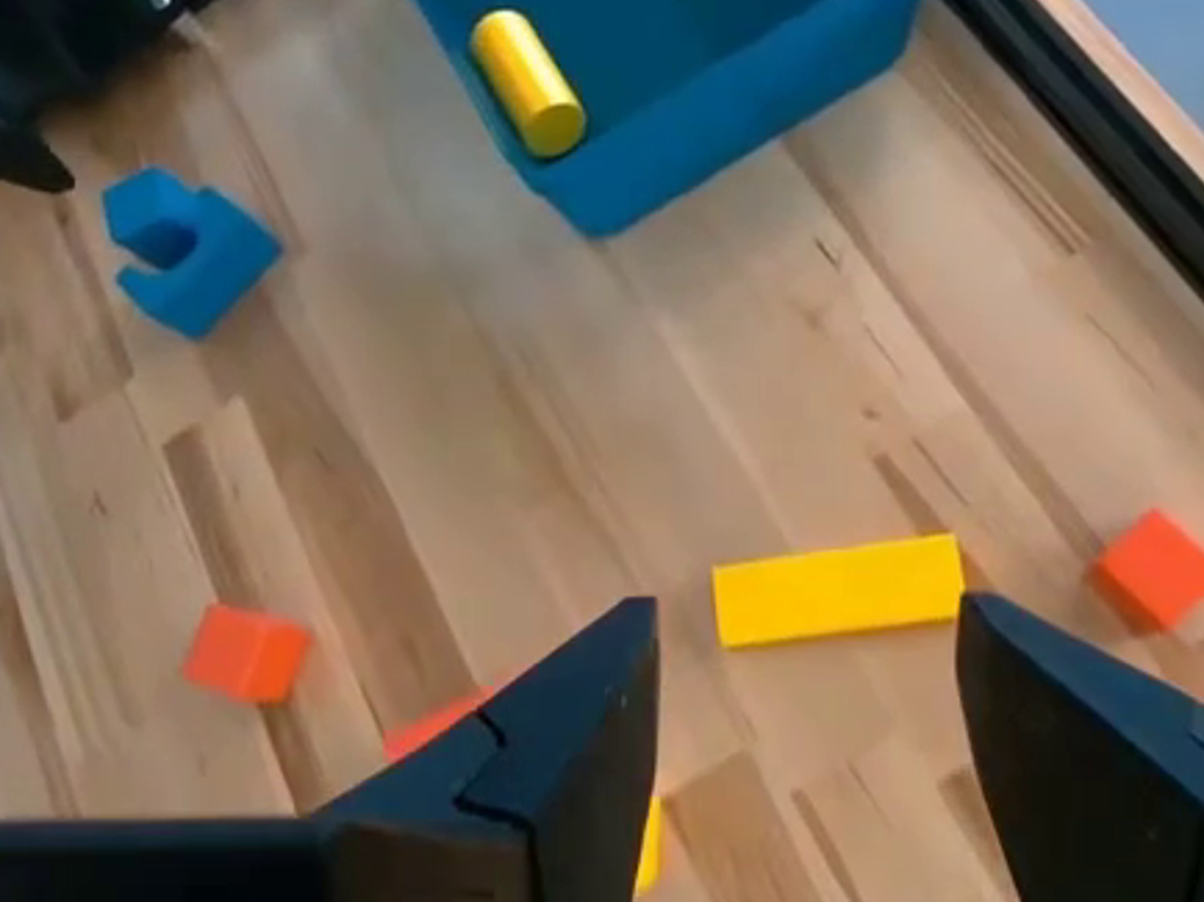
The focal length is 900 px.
measured distance the yellow round block at (525, 79) to the blue tray at (744, 76) ... 10.8 cm
object length the long yellow block at (839, 586) ... 9.1 cm
the long yellow block at (839, 586) width across ... 3.1 cm
